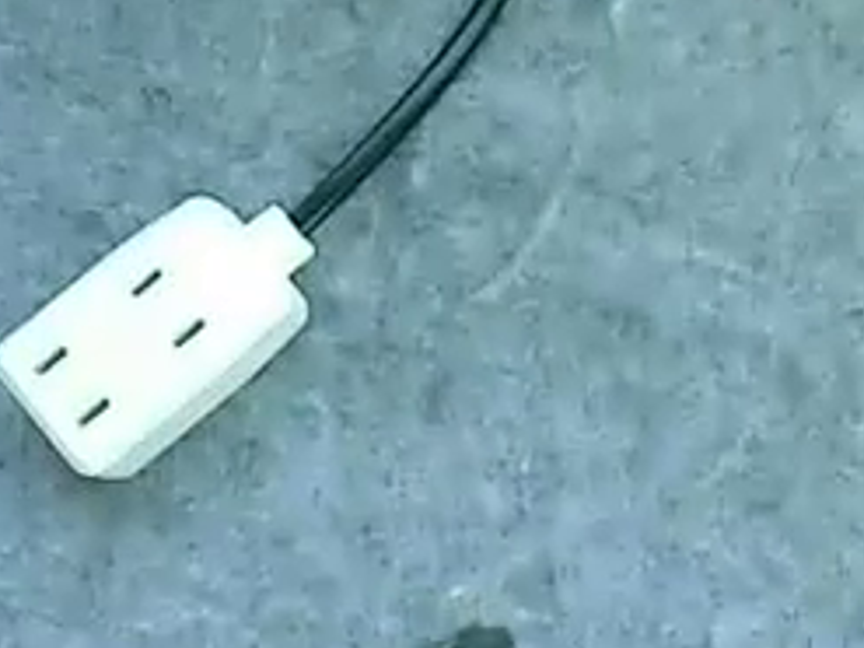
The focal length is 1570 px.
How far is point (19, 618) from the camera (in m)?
0.30
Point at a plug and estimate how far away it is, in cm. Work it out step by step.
Position in the image: (190, 302)
Edges: (40, 430), (292, 224)
Size in pixels = √((292 − 40)² + (430 − 224)²) = 325 px
Real size ≈ 5.7 cm
Distance from the camera = focal length × real size / size in pixels = 1570 × 5.7 / 325 = 27.5 cm
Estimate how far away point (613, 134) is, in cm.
29.9
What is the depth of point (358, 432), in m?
0.30
